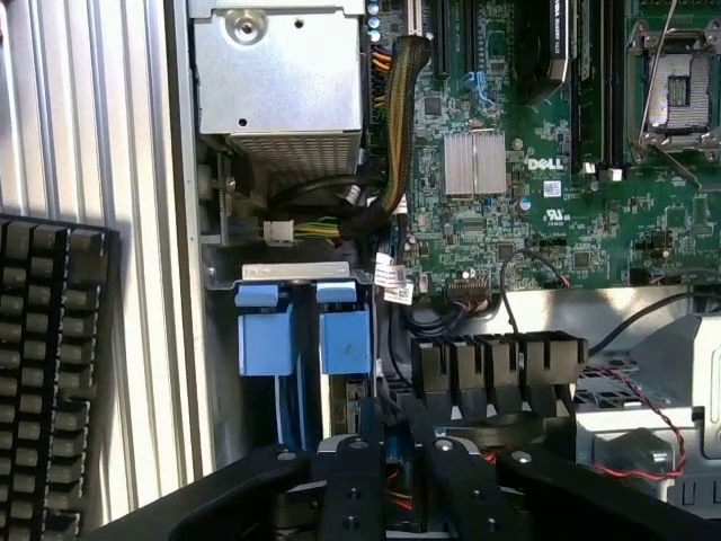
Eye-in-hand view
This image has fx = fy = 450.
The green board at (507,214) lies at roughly 326 millimeters from the camera.
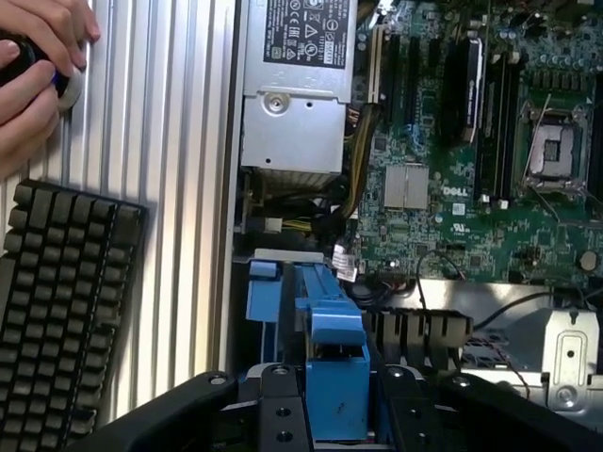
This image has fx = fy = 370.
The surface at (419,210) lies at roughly 383 millimeters from the camera.
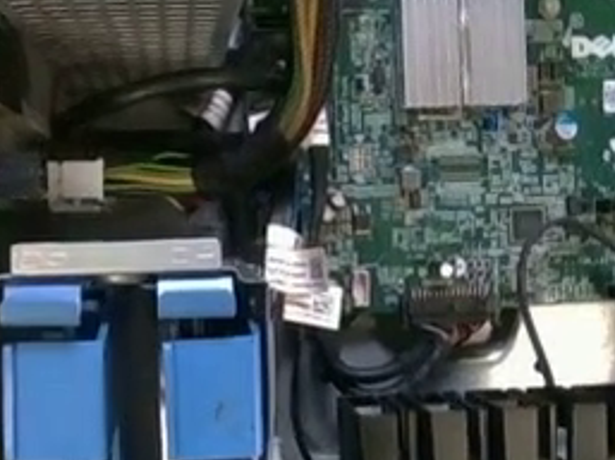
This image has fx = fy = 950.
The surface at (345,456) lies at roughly 290 millimeters from the camera.
